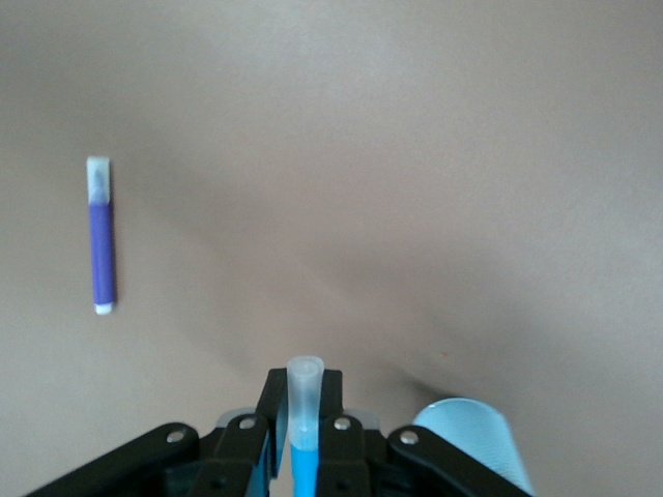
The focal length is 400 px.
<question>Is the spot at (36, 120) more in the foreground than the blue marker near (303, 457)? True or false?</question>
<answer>false</answer>
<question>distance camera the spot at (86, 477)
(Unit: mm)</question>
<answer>around 95 mm</answer>
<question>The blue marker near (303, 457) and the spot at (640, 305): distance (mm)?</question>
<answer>around 274 mm</answer>
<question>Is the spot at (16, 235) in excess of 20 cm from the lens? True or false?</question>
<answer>true</answer>
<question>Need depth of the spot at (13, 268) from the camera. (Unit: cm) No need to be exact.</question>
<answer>around 37 cm</answer>
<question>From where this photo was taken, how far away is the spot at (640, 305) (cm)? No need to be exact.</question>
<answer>around 29 cm</answer>
